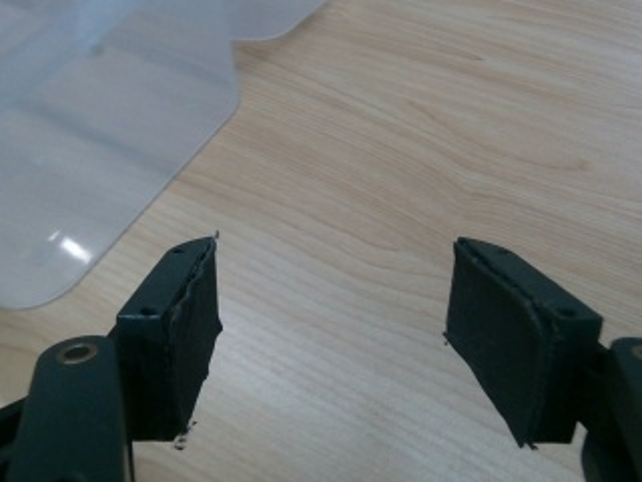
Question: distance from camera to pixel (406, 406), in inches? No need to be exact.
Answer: It's roughly 7 inches from the lens.

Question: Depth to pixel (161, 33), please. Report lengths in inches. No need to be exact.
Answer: About 7 inches from the camera.

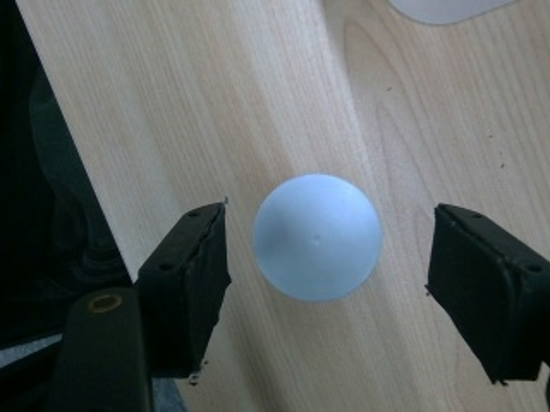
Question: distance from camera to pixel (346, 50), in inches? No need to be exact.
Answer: It's roughly 6 inches from the lens.

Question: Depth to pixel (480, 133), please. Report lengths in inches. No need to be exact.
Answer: About 6 inches from the camera.

